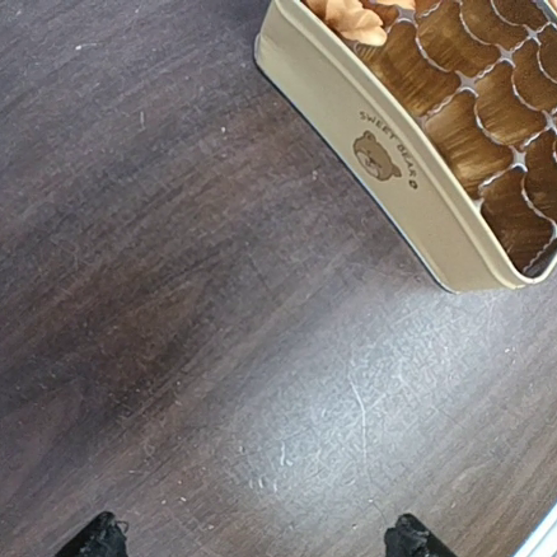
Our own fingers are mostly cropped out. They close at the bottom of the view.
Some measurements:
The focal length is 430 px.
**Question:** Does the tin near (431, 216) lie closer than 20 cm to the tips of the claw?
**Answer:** yes

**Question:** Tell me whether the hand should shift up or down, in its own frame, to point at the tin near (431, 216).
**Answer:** up

